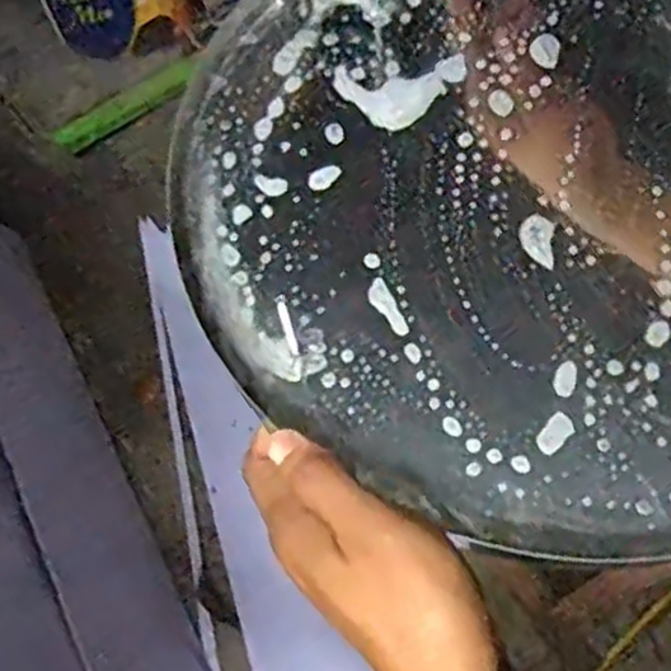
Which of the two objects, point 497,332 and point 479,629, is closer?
point 479,629

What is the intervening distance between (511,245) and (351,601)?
19.2cm

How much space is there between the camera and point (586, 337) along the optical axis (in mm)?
395

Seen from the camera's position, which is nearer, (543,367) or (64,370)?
(543,367)

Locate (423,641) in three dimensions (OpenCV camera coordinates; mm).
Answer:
(34, 114, 320)

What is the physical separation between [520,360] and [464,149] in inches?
4.92

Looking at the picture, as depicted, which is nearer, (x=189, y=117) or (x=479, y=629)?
(x=479, y=629)

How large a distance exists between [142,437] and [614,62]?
0.770 meters

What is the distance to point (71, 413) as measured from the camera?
38.13 inches

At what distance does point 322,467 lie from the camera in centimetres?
34.8

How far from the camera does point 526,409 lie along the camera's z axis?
1.264 ft

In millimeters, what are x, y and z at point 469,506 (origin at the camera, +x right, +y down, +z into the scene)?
(60, 75, 371)

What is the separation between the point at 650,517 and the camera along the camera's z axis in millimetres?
360

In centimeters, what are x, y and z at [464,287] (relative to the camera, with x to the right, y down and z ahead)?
(6.5, -2.4, 41.2)

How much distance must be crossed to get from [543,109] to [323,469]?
239 mm

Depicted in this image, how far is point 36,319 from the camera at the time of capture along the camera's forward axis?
39.97 inches

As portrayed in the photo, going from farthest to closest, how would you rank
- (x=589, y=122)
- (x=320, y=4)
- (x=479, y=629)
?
(x=320, y=4) > (x=589, y=122) > (x=479, y=629)

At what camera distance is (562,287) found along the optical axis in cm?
40.7

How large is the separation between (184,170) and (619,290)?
0.236m

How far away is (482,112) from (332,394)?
0.181 m

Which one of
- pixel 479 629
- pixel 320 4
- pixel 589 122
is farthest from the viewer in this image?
pixel 320 4

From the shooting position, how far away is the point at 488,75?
45.9 cm

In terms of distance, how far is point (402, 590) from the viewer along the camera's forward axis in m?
0.321
